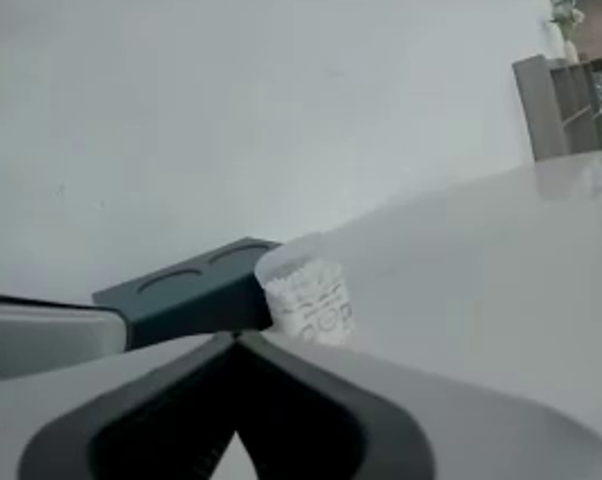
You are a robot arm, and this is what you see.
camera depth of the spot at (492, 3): 107.9 cm
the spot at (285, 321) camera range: 29.7 cm
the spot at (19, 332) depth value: 10.3 cm
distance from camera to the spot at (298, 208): 66.6 cm
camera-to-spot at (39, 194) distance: 41.8 cm
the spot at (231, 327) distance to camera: 35.7 cm
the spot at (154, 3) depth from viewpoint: 46.2 cm
